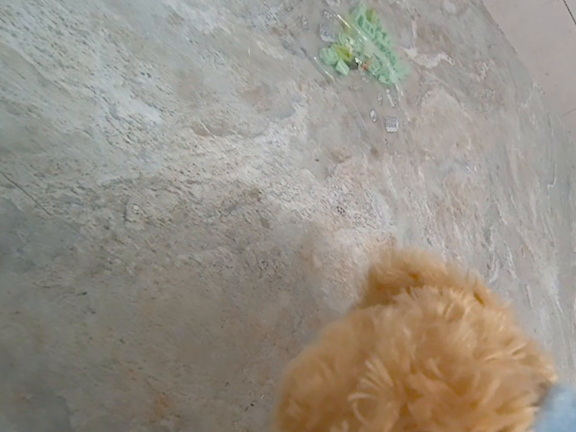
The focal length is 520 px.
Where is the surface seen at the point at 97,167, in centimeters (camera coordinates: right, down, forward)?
(-6.5, -1.4, 20.7)

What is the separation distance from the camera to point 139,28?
24.4 centimetres

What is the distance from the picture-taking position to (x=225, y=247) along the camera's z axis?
23.1 centimetres

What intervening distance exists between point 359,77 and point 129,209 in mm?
198

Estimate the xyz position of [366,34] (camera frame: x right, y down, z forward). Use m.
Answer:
(0.057, -0.115, 0.371)

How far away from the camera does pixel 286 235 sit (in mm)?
258

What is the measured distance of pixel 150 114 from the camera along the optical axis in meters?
0.231

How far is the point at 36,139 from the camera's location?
0.645 ft

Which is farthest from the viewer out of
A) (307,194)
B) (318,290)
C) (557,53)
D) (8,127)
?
(557,53)

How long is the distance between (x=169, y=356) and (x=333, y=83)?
0.196m

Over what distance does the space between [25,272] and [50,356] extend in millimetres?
25

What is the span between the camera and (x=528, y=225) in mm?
498

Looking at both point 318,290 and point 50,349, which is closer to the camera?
point 50,349

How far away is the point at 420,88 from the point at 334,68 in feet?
0.379

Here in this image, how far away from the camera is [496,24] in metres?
0.630

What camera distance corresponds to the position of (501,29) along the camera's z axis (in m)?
0.671

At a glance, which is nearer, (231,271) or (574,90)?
(231,271)

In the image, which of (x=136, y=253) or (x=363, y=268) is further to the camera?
(x=363, y=268)

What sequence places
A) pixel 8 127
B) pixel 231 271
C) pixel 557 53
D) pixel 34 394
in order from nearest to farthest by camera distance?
pixel 34 394, pixel 8 127, pixel 231 271, pixel 557 53

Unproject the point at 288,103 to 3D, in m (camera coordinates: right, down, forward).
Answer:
(0.003, -0.055, 0.294)

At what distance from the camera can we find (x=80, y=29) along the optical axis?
0.739 ft

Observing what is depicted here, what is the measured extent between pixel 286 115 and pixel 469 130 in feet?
0.794
